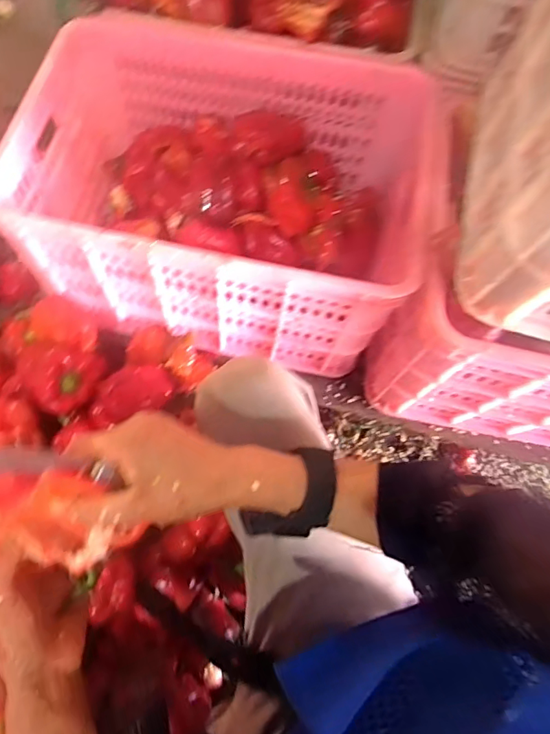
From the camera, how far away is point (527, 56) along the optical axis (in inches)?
18.61

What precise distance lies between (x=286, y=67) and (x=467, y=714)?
729 mm

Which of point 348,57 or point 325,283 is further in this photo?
point 348,57

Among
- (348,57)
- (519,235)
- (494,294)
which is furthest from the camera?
(348,57)

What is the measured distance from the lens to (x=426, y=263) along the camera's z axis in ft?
1.80

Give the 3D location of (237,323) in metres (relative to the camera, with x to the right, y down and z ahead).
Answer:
(-0.056, -0.065, 0.689)

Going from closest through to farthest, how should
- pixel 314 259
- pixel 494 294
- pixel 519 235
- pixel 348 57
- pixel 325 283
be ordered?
pixel 519 235
pixel 494 294
pixel 325 283
pixel 348 57
pixel 314 259

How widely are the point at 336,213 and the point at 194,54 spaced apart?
306 mm

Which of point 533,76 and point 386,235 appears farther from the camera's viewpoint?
point 386,235

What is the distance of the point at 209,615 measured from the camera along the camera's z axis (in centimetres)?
68.0

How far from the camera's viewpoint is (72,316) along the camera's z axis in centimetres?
65.0

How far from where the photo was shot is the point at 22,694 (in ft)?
1.09

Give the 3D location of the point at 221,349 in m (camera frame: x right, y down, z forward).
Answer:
(-0.090, -0.031, 0.778)

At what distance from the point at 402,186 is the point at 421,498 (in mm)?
461

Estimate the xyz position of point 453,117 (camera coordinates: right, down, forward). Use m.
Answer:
(0.228, -0.326, 0.639)

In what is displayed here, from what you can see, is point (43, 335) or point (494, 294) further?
point (43, 335)

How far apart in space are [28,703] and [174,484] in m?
0.19

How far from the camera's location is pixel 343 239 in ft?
2.43

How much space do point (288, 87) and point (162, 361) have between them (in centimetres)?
44.2

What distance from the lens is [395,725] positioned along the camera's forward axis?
0.28 m

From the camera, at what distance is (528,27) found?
1.576 ft

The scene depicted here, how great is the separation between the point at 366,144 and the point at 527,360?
16.75 inches

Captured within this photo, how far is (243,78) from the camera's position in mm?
688
